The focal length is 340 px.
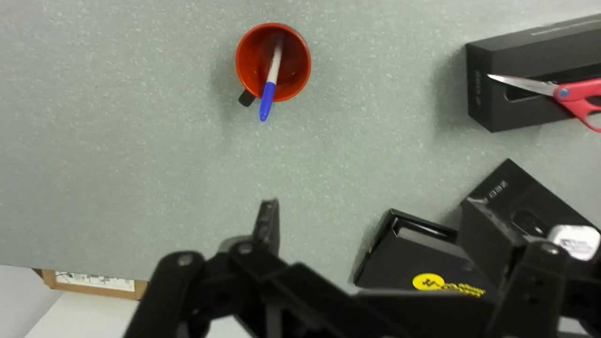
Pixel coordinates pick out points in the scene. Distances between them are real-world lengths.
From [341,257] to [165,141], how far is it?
35.8 centimetres

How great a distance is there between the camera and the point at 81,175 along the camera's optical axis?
0.579 m

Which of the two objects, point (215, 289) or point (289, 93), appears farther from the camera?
point (289, 93)

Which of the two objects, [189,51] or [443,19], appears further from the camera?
[189,51]

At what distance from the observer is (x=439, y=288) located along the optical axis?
0.573m

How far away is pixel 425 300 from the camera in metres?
0.094

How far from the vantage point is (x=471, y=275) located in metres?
0.545

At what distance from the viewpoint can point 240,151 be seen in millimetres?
543

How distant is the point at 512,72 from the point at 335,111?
22.3cm

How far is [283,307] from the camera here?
0.298 feet

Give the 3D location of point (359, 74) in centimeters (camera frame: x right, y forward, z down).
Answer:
(8.0, 48.2, -13.4)

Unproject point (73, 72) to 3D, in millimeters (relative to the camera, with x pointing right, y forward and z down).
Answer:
(-335, 506, -144)

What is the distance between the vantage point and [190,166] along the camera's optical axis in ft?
1.837

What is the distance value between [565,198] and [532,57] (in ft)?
0.915

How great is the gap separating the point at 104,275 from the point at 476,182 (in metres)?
0.699

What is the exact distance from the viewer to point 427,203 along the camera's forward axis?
0.561 meters

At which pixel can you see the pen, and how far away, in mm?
[267, 99], 403 mm

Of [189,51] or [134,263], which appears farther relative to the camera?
[134,263]
